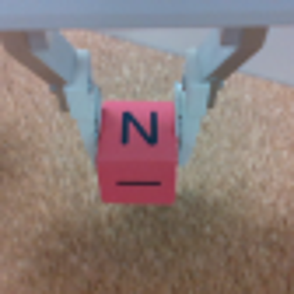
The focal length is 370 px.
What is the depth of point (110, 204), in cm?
21.6
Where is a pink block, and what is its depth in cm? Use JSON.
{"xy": [138, 159], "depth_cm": 17.0}
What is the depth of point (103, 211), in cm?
21.3
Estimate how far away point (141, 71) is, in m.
0.291
